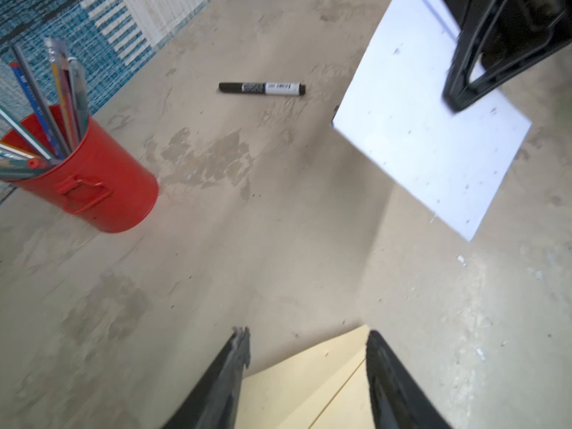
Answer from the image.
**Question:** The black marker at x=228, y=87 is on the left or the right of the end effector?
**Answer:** Left, I think.

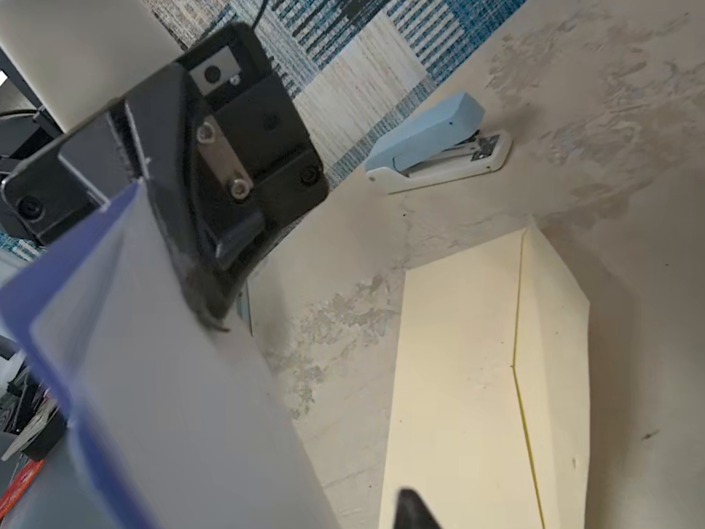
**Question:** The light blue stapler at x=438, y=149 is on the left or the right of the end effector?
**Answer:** Right, I think.

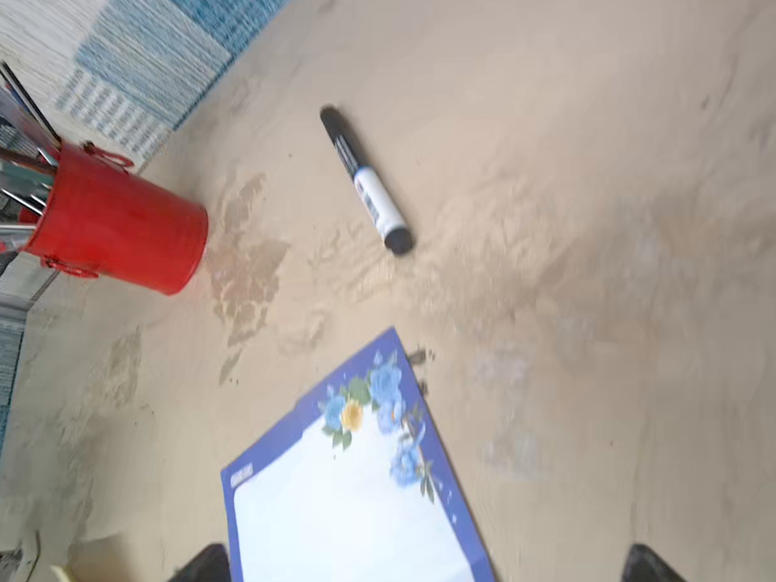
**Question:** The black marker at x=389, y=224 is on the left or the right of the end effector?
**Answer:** Left, I think.

